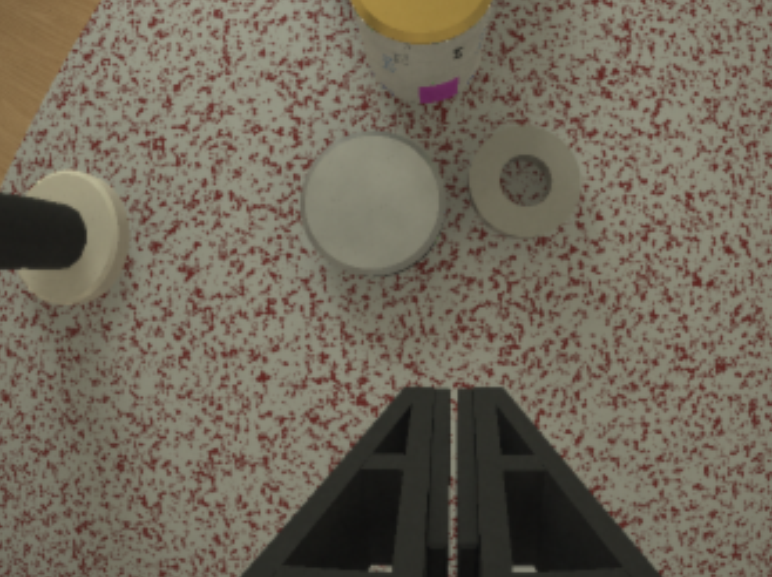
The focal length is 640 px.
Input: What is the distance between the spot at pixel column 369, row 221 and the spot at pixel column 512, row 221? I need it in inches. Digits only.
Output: 3
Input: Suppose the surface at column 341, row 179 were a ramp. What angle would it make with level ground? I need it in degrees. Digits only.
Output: 0
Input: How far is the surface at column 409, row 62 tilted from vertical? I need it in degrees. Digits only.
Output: 0
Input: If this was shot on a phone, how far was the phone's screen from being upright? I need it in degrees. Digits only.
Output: 86
